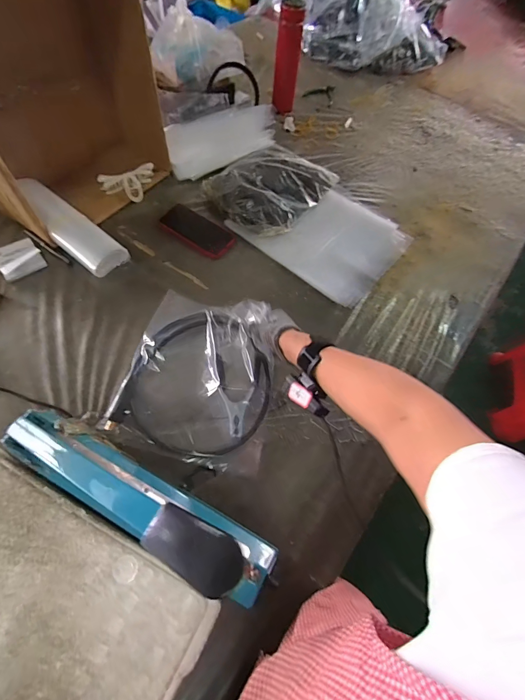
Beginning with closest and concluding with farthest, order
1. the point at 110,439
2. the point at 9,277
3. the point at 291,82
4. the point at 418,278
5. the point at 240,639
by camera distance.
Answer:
the point at 240,639
the point at 110,439
the point at 9,277
the point at 418,278
the point at 291,82

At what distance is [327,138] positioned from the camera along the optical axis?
99.5 centimetres

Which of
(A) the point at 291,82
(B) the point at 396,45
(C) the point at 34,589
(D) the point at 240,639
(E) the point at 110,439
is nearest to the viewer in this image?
(C) the point at 34,589

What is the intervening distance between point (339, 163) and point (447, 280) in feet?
1.47

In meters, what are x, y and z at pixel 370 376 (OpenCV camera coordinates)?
(0.112, 0.028, 0.362)

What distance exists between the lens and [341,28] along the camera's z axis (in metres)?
1.19

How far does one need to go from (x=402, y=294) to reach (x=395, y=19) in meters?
1.01

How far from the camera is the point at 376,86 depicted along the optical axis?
1170mm

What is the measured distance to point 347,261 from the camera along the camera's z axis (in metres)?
0.76

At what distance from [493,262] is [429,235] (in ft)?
0.53

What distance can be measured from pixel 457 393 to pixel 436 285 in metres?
0.86

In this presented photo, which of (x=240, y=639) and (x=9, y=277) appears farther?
(x=9, y=277)

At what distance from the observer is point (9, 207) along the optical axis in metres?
0.66

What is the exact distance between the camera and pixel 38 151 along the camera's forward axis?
75.7 cm

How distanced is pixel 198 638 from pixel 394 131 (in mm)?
1264

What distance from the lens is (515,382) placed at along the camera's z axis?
1.36 metres

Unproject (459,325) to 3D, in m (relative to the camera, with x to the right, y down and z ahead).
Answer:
(0.407, -0.051, 0.716)

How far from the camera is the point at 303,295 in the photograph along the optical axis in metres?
0.71

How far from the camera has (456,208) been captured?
894 mm

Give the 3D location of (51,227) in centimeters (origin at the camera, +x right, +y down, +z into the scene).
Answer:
(-41.2, -23.9, 67.8)

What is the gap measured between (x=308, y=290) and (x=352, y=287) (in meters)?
0.09

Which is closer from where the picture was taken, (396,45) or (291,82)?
(291,82)

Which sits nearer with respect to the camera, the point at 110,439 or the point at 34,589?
the point at 34,589
